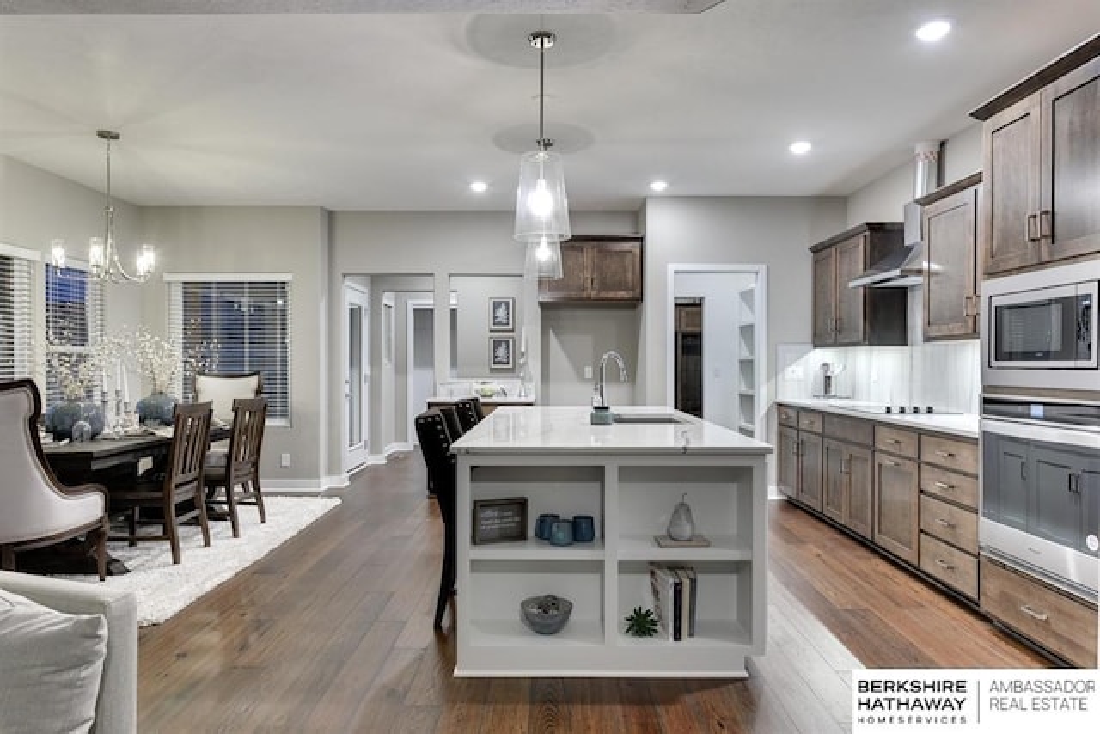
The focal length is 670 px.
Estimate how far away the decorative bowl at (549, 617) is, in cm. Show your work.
Endpoints: (519, 611), (572, 611)
True span ≈ 20.7 cm
Span in the image = 572 - 519 = 53 px
Depth = focal length · true span / span in the image = 670 · 20.7 / 53 = 261.7 cm
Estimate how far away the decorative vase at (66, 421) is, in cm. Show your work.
Endpoints: (45, 422), (104, 417)
True span ≈ 35.7 cm
Span in the image = √((104 - 45)² + (422 - 417)²) = 59 px
Depth = focal length · true span / span in the image = 670 · 35.7 / 59 = 405.4 cm
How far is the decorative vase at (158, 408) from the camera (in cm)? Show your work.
Endpoints: (136, 408), (175, 408)
True span ≈ 27.7 cm
Span in the image = 175 - 136 = 39 px
Depth = focal length · true span / span in the image = 670 · 27.7 / 39 = 475.9 cm
